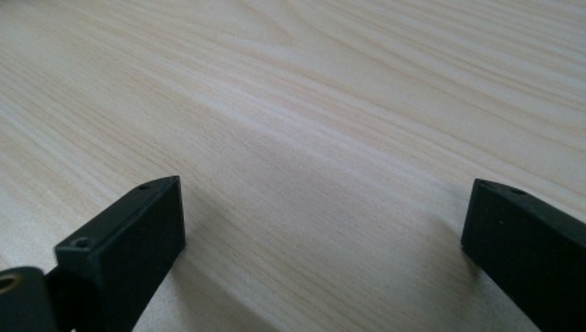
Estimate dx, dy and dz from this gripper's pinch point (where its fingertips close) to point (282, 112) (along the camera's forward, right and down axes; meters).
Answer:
(0.012, -0.013, -0.028)

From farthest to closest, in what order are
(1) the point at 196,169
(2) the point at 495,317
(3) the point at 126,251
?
(1) the point at 196,169, (2) the point at 495,317, (3) the point at 126,251

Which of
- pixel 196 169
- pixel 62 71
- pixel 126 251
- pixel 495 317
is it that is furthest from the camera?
pixel 62 71

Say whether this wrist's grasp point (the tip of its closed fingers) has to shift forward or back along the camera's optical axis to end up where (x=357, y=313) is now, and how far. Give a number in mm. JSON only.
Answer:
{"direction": "back", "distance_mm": 22}

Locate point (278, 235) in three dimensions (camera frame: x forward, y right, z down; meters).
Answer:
(0.101, -0.005, 0.024)

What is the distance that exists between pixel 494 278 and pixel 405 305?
0.03 m

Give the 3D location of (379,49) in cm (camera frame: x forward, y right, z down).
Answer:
(14.1, 4.1, -5.5)

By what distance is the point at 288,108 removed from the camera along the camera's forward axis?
4.93 inches

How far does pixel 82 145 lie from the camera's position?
0.12 m

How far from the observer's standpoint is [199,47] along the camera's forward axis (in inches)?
5.58

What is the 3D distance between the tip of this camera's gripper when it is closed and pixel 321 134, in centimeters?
2.0

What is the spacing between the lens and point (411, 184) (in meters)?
0.11

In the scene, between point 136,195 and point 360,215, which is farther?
point 360,215

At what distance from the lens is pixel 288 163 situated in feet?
0.37

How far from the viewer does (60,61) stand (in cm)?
13.8

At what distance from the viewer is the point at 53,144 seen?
0.12 m

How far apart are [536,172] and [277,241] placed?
10.0 centimetres

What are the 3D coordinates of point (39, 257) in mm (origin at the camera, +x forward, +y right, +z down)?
(97, -82, 30)

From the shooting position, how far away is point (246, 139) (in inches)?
4.66

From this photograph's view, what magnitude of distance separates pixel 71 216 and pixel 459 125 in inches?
5.89

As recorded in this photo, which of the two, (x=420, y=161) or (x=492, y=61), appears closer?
(x=420, y=161)

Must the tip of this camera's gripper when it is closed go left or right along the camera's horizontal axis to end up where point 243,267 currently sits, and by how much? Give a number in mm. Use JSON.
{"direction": "left", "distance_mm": 24}

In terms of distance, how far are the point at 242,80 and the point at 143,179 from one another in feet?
0.19

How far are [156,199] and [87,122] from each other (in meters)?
0.08

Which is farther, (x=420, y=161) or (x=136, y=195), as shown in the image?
(x=420, y=161)

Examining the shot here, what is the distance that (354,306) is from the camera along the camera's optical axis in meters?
0.09

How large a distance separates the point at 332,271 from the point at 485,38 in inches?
5.28
